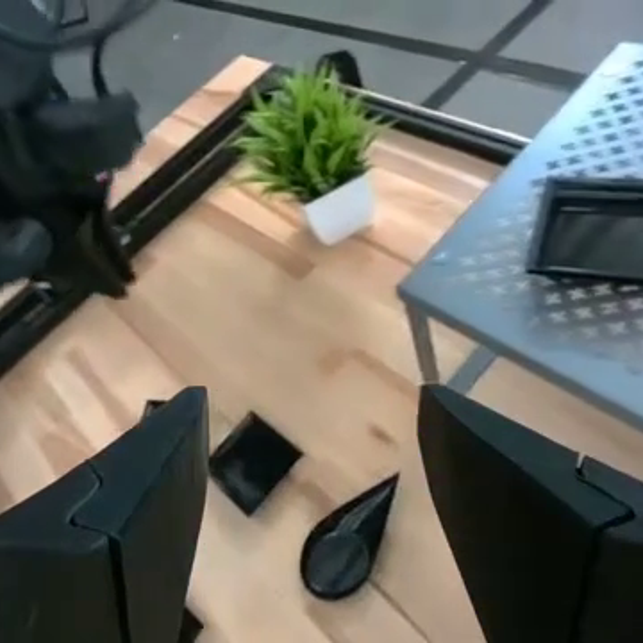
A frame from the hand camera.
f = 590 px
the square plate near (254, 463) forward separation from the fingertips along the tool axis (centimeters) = 29
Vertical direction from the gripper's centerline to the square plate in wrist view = down
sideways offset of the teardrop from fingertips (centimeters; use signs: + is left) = -4
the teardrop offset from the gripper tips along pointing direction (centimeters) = 22
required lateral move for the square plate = left
